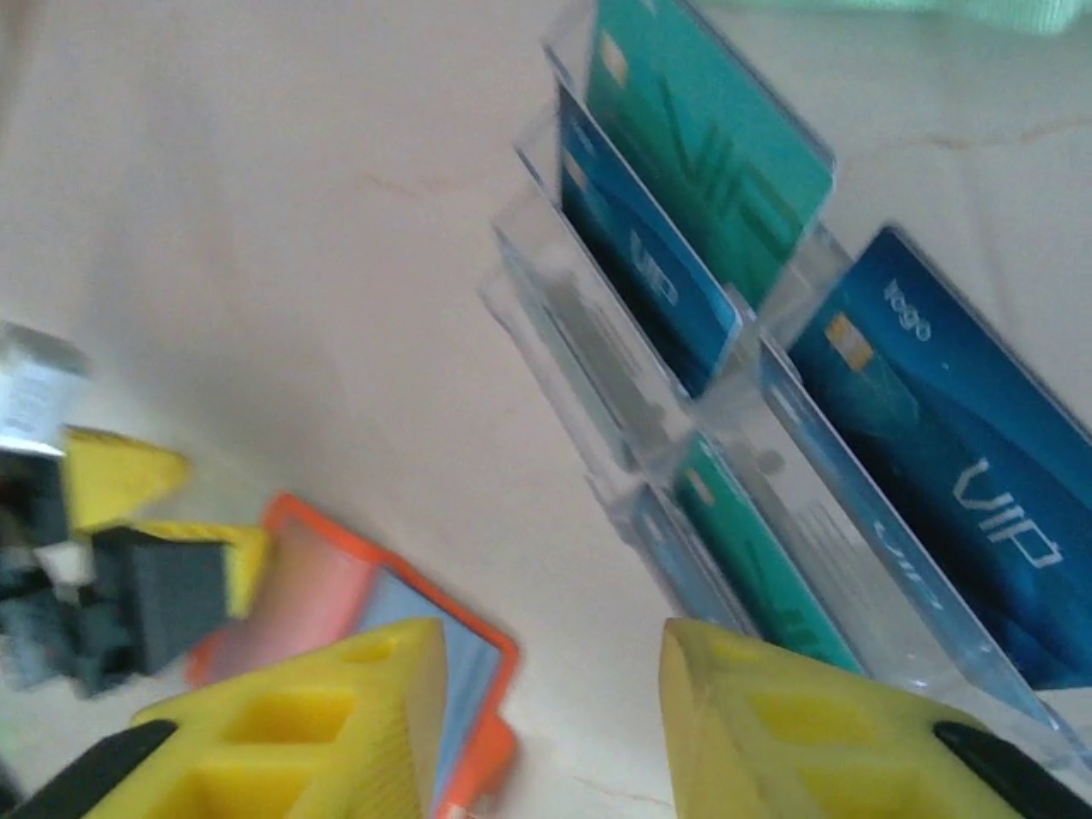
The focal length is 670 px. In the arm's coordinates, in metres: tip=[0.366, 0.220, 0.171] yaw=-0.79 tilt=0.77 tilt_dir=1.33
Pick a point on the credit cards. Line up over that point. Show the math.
Credit cards: at (693, 154)
Going straight down, the gripper lands at: (753, 576)
Error right in the picture ≈ 0.007 m (measured parallel to the ground, though from here the point appears left of the landing spot)
Error up in the picture ≈ 0.105 m
Picture right, in the arm's axes = (cos(yaw), sin(yaw)) = (cos(-0.79), sin(-0.79)) = (0.704, -0.710)
Picture up, in the arm's axes = (-sin(yaw), cos(yaw)) = (0.710, 0.704)
Move = error right × picture right + error up × picture up = 0.007 × (0.704, -0.710) + 0.105 × (0.710, 0.704) = (0.079, 0.069) m
Goal = tip + move = (0.366, 0.220) + (0.079, 0.069) = (0.445, 0.289) m
Distance to move = √(0.079² + 0.069²) = 0.105 m
Lined up to begin with (within 0.02 m)? 0.105 ≥ 0.02, so no
